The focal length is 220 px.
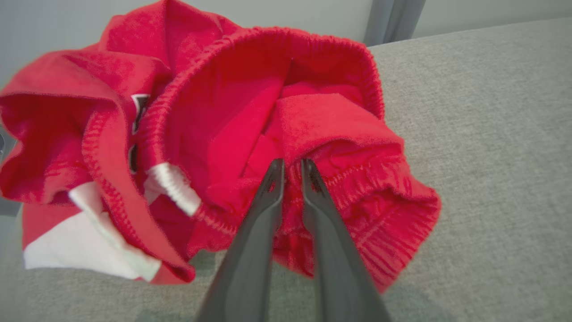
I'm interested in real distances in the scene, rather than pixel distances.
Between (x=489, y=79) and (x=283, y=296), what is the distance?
17.8 centimetres

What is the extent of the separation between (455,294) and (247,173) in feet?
0.357

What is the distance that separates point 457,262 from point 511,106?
0.103 meters

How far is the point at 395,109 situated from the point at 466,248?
81mm

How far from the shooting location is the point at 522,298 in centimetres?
8.4

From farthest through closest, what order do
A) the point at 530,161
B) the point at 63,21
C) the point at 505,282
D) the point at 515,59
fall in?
the point at 63,21, the point at 515,59, the point at 530,161, the point at 505,282

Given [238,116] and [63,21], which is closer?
[238,116]

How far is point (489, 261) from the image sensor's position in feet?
0.299

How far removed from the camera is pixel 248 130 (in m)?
0.122

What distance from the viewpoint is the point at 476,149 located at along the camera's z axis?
0.115 metres

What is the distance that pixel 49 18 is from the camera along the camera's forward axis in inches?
12.55

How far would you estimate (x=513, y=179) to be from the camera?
0.345 feet

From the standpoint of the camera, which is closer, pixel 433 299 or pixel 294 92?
pixel 433 299

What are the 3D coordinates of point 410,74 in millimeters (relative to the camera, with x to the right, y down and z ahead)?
(84, -54, 146)

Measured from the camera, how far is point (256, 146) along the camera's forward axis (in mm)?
122

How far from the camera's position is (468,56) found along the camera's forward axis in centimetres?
14.9

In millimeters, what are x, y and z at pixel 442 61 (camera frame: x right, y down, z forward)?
(109, -64, 148)

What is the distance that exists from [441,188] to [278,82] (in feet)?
0.334

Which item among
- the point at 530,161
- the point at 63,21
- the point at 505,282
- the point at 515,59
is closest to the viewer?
the point at 505,282

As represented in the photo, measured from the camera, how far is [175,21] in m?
0.127

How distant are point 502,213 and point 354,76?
99 mm

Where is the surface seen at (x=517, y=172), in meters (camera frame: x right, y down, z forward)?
(0.119, 0.010, 0.106)

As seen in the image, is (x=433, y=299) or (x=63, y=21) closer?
(x=433, y=299)
